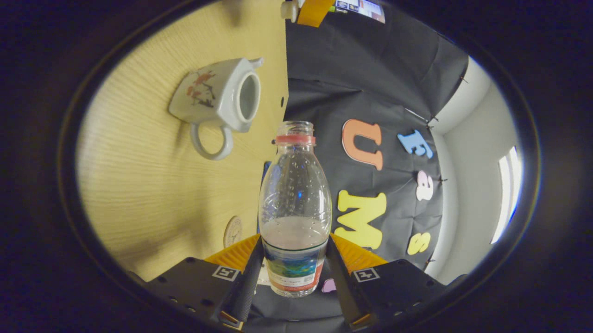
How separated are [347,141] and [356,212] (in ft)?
1.495

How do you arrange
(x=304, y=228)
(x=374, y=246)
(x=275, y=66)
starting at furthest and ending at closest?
1. (x=374, y=246)
2. (x=275, y=66)
3. (x=304, y=228)

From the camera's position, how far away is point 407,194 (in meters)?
0.814

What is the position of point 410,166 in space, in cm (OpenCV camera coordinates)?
(84.0, -3.1, 88.7)

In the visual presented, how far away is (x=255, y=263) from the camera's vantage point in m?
0.091

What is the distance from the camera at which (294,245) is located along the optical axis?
95 millimetres

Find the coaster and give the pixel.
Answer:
(232,231)

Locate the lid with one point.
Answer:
(289, 9)

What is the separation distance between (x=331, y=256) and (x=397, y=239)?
0.953 metres

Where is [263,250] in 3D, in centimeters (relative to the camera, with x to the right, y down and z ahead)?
(-3.1, 8.1, 11.1)

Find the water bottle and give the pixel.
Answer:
(295,208)

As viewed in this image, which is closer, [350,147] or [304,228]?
[304,228]

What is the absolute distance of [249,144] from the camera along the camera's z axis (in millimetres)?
317

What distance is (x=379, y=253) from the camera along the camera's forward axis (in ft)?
2.144

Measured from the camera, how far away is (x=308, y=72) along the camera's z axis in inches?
32.11

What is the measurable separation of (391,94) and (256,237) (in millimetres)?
1411

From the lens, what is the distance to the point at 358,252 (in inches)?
3.58

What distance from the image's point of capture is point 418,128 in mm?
1061

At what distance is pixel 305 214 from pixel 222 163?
0.583 ft

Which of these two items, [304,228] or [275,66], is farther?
[275,66]

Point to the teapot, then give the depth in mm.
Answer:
(220,99), 72 mm
